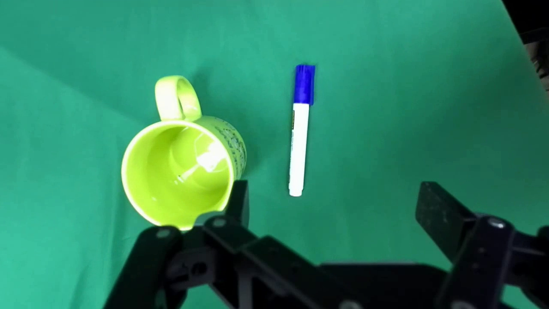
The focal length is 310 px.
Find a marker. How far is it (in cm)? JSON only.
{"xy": [303, 89], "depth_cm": 30.0}
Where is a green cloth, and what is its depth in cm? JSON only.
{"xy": [429, 108], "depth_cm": 31.3}
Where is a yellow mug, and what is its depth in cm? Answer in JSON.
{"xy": [183, 161], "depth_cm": 32.4}
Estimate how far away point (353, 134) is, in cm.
32.1
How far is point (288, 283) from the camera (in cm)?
8.0
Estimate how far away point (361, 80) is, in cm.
31.0
